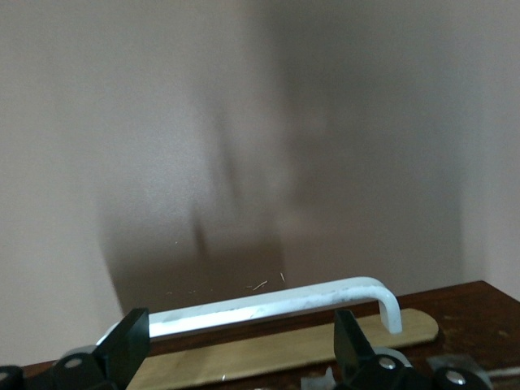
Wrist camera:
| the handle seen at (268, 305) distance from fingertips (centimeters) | 1.5 |
